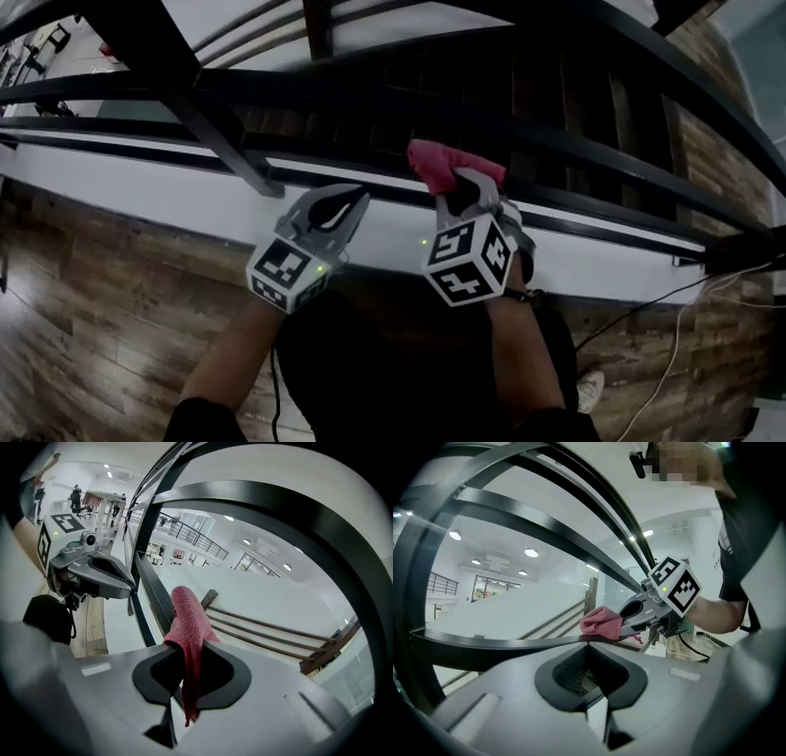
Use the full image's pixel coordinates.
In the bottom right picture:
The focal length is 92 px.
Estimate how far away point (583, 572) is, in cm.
319.6
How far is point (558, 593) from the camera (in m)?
1.578
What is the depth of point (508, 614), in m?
1.027
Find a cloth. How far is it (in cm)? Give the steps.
Location: (600, 622)
Edges: (582, 618), (623, 626)
Span in pixels = sqrt((623 - 582)^2 + (626 - 618)^2) = 42 px
Actual span: about 8.4 cm
Depth = focal length * actual span / span in pixels = 92 * 8.4 / 42 = 18.4 cm
